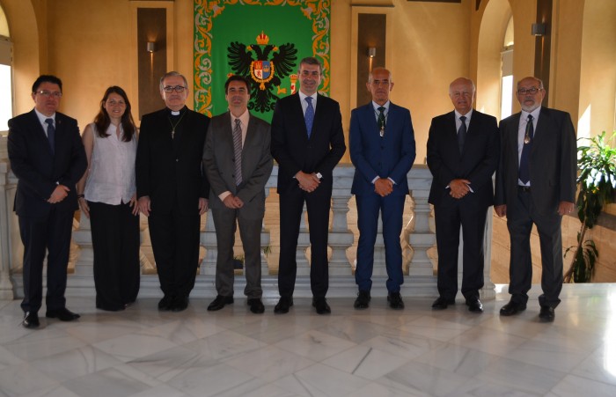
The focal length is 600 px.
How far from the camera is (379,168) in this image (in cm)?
398

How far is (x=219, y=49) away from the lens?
11.1m

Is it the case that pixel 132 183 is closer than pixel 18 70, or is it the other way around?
pixel 132 183

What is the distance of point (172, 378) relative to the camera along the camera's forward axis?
2.87 meters

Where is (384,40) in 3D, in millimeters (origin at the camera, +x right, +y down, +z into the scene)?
(1435, -2969, 11273)

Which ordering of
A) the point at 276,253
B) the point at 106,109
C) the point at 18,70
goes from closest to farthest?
the point at 106,109 < the point at 276,253 < the point at 18,70

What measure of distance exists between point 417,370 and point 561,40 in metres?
6.57

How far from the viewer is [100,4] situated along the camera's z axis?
11.1 metres

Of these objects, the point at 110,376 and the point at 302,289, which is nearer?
the point at 110,376

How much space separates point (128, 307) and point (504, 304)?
2.59 metres

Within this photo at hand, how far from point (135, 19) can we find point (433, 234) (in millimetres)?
8447

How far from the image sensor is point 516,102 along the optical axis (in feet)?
31.3

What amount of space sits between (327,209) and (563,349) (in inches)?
62.9

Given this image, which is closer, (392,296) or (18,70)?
(392,296)

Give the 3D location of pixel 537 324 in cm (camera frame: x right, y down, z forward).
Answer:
(144, 79, 376)

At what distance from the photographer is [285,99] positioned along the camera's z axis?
12.8 ft

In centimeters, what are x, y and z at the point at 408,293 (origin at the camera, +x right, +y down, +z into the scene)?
(74, 70, 438)

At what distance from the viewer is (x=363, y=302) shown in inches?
159

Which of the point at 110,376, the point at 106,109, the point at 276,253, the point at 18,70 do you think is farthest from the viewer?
the point at 18,70

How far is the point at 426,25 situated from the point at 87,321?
959 centimetres

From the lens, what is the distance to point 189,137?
3.85 metres

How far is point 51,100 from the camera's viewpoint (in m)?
3.61

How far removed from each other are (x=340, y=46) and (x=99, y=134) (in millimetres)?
8069
